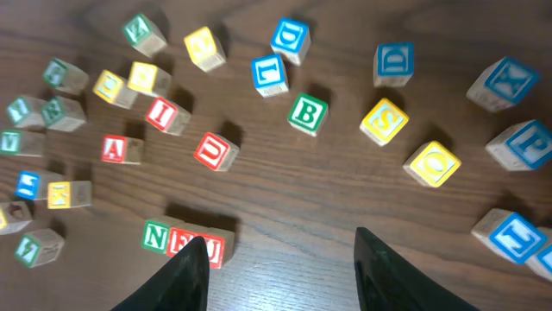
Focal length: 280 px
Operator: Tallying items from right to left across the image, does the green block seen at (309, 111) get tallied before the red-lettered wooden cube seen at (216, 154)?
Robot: yes
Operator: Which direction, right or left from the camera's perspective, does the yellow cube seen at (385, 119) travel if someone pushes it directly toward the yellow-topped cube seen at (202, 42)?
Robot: left
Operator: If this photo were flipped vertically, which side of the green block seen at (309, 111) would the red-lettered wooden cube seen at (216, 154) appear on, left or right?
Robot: left
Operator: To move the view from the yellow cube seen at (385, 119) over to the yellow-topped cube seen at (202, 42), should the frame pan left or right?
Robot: left
